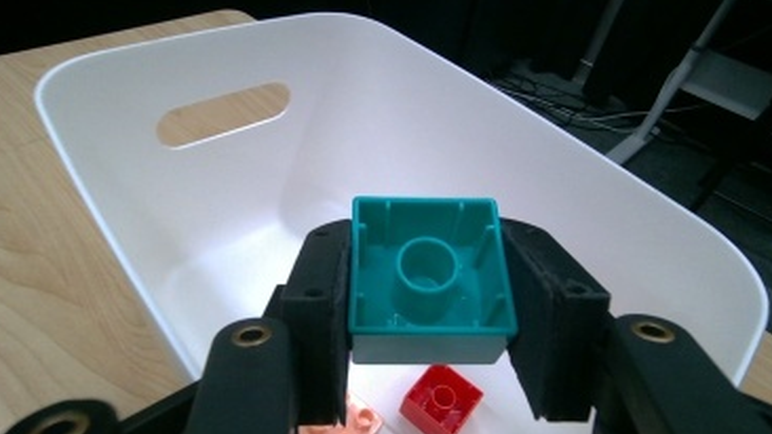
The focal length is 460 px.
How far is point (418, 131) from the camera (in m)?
0.28
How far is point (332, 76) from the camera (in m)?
0.29
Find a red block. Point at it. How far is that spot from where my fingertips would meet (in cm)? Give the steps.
Where the fingertips would meet: pixel (421, 250), depth ≈ 11.2 cm
Red block: pixel (444, 397), depth ≈ 24.7 cm
Ahead = object depth − fingertip depth = 24.7 − 11.2 = 13.5 cm
Right of the fingertips ≈ 2.3 cm
Down from the fingertips ≈ 8.8 cm
Distance = √(ahead² + right² + down²) = √(13.5² + 2.3² + 8.8²) = 16.3 cm
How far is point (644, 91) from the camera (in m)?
1.81
